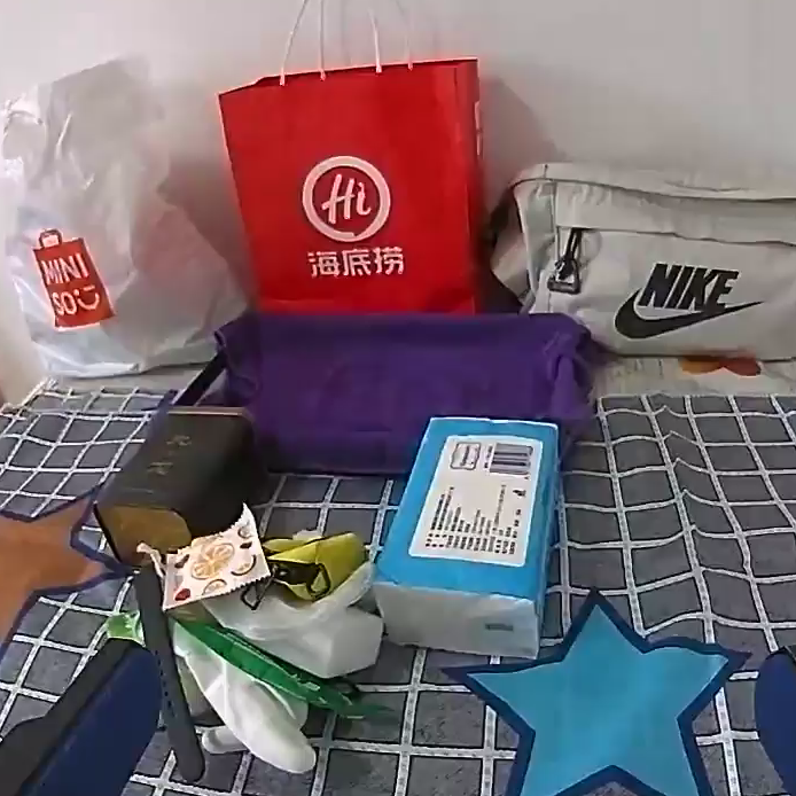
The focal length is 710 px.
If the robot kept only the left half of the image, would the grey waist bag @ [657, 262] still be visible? No
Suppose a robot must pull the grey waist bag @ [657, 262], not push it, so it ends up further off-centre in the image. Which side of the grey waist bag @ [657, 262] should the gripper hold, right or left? Right
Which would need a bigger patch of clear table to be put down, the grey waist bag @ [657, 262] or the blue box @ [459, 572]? The grey waist bag
